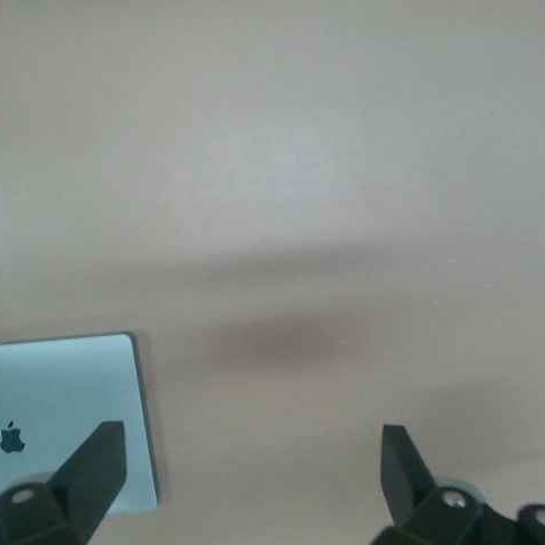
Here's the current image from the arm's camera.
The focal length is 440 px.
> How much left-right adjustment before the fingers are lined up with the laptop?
297 mm left
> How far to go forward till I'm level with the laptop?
311 mm
